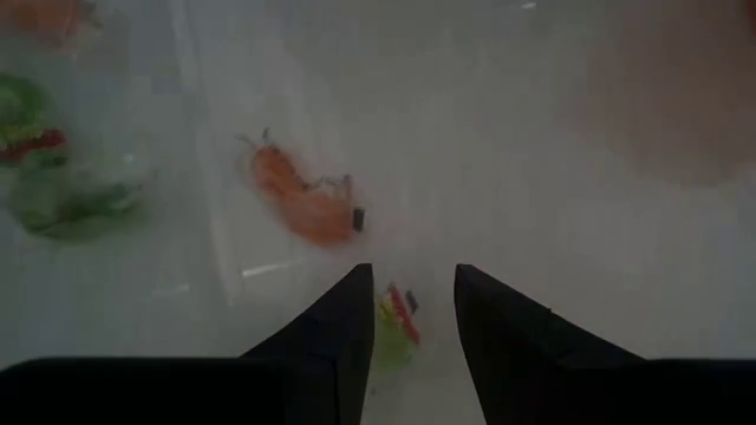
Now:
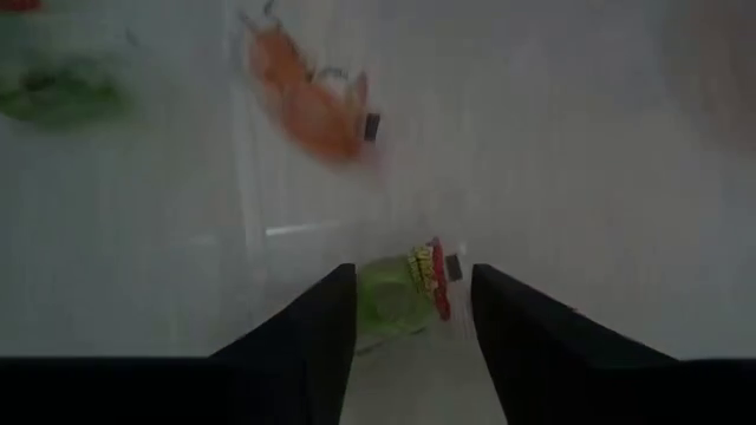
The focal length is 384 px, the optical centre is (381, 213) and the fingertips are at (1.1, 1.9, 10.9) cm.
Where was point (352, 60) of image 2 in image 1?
[340, 167]
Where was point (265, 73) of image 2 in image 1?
[265, 182]
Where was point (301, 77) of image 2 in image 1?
[298, 186]
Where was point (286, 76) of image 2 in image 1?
[284, 185]
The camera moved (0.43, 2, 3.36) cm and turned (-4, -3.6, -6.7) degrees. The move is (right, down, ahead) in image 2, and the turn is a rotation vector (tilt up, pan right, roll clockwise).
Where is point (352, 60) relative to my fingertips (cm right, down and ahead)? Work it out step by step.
Match in image 1: (340, 167)
Lens distortion: small
Without the rotation = (340, 167) rotated by (4, 3.6, 6.7) degrees = (371, 137)
Shift in y = 137 - 60 = 77 px
Pixels from centre = 137 - 213 = -76 px
Depth = (focal length × move down - pixels from centre × move ahead) / shift = (384 × 2 - (-76) × 3.36) / 77 = (768 - (-255.36)) / 77 = 1023.36 / 77 = 13.3 cm
Right of the camera = (x - centre x) × depth / focal length = (352 - 381) × 13.3 / 384 = -1.0 cm
Down from the camera = (y - centre y) × depth / focal length = (60 - 213) × 13.3 / 384 = -5.3 cm
From the fingertips = (right, down, depth) - fingertips = (-1.0, -5.3, 13.3) - (1.1, 1.9, 10.9) = (-2.1, -7.2, 2.4) cm
Between the fingers? no
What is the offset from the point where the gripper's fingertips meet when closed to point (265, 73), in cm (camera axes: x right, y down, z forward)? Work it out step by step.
Match in image 1: (265, 182)
Lens distortion: small
Without the rotation = (265, 182) rotated by (4, 3.6, 6.7) degrees = (296, 144)
Shift in y = 144 - 73 = 71 px
Pixels from centre = 144 - 213 = -69 px
Depth = (focal length × move down - pixels from centre × move ahead) / shift = (384 × 2 - (-69) × 3.36) / 71 = (768 - (-231.84)) / 71 = 999.84 / 71 = 14.1 cm
Right of the camera = (x - centre x) × depth / focal length = (265 - 381) × 14.1 / 384 = -4.3 cm
Down from the camera = (y - centre y) × depth / focal length = (73 - 213) × 14.1 / 384 = -5.1 cm
From the fingertips = (right, down, depth) - fingertips = (-4.3, -5.1, 14.1) - (1.1, 1.9, 10.9) = (-5.4, -7.0, 3.2) cm
Between the fingers? no
